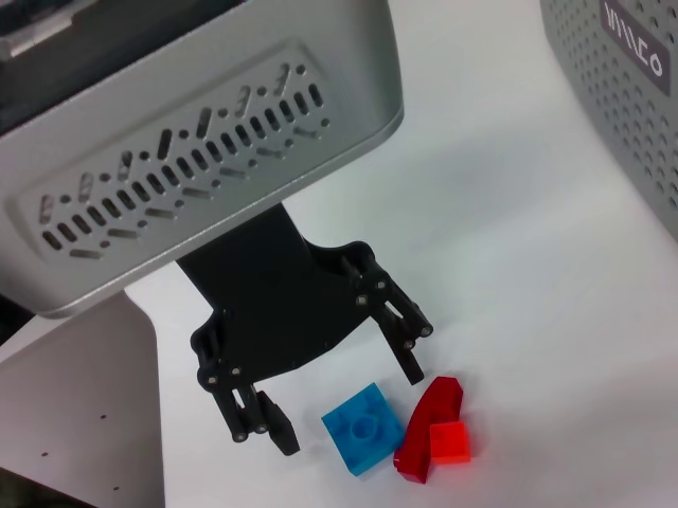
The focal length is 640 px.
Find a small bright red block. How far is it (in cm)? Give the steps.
Position in the image: (451, 442)
Opposite edges: (448, 422), (452, 463)
Size in the image = √((452 - 448)² + (463 - 422)²) = 41 px
True size ≈ 1.7 cm
Depth = focal length × true size / size in the image = 640 × 1.7 / 41 = 26.5 cm
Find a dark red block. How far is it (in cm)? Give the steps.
Position in the image: (424, 430)
Opposite edges: (404, 475), (455, 379)
Size in the image = √((455 - 404)² + (475 - 379)²) = 109 px
True size ≈ 4.9 cm
Depth = focal length × true size / size in the image = 640 × 4.9 / 109 = 28.8 cm
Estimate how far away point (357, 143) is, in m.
0.15
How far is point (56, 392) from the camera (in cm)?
80.1
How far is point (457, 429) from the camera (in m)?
0.29
